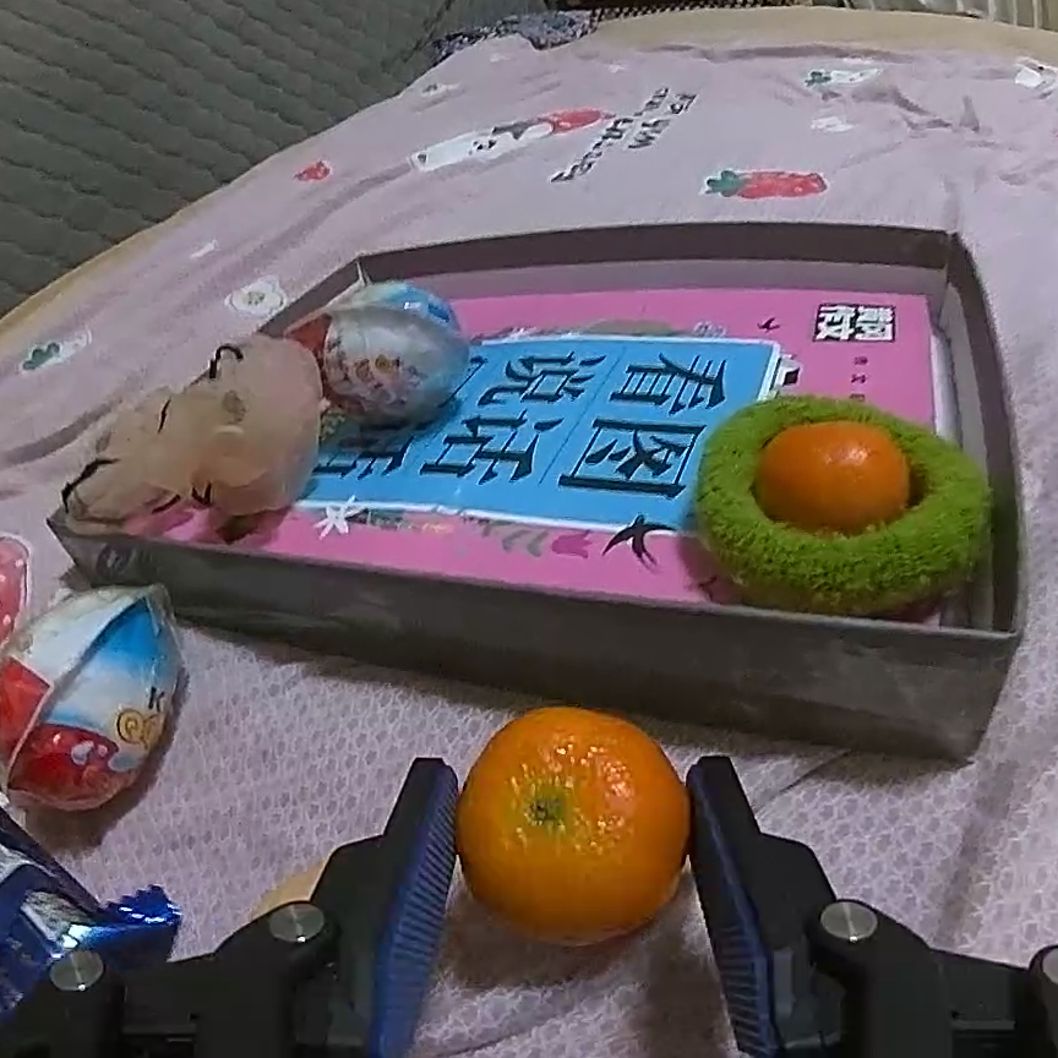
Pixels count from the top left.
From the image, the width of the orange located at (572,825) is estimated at 4 cm.
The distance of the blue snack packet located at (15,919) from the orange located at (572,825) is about 10 cm.
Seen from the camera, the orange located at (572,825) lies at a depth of 11 cm.
